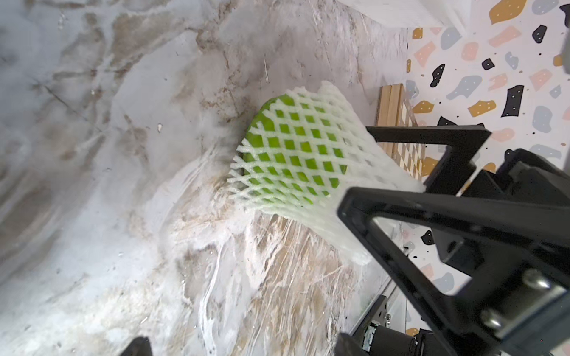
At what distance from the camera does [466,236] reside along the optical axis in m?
0.115

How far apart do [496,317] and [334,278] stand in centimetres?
24.9

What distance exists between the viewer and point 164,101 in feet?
0.499

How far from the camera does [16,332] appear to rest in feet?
0.317

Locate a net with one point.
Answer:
(283,198)

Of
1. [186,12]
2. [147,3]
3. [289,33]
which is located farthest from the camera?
[289,33]

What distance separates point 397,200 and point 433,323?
5.1cm

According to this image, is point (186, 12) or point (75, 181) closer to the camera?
point (75, 181)

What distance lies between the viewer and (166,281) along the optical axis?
0.510ft

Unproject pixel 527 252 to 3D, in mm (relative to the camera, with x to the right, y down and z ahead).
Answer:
(79, 23, 106)

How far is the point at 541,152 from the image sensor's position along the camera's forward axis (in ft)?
1.947

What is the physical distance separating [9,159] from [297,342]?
276mm

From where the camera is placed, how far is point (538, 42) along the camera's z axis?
57.7 centimetres

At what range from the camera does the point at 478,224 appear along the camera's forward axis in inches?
4.46

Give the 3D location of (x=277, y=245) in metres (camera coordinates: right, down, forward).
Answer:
(-0.009, 0.057, 0.251)

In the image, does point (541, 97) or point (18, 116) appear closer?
point (18, 116)

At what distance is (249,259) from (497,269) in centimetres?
15.0

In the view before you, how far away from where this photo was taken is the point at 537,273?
0.108m
